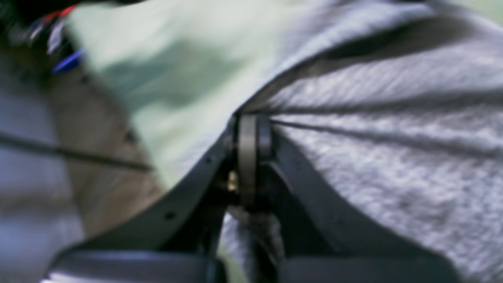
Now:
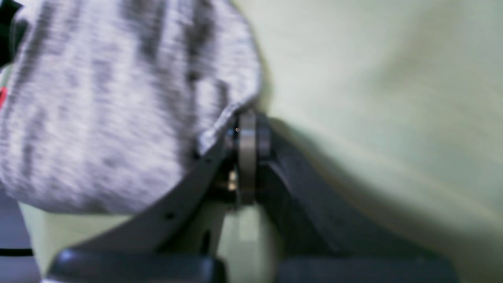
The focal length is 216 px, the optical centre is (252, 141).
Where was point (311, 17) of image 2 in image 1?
out of view
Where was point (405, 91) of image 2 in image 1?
out of view
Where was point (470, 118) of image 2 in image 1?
out of view
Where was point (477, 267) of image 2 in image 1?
out of view
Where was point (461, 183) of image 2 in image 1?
out of view
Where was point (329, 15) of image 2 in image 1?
out of view
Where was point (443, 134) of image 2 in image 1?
out of view
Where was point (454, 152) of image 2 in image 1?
out of view
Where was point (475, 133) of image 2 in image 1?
out of view
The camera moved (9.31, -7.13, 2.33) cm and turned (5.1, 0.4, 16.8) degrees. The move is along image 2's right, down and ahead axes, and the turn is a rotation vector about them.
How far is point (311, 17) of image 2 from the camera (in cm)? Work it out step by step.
Same point in image 1: out of view, so can't triangulate
Depth by eye ≈ 12.3 cm
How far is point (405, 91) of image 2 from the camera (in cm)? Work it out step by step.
Same point in image 1: out of view, so can't triangulate
Depth by eye ≈ 9.6 cm
